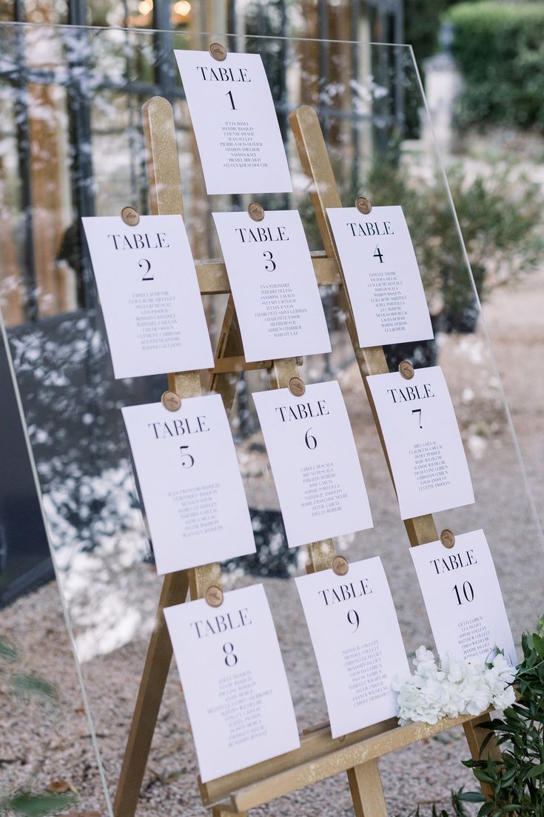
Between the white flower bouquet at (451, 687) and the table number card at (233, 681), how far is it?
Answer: 0.30m
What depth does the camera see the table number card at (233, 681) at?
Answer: 1.52m
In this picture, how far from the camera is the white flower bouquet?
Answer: 1.64m
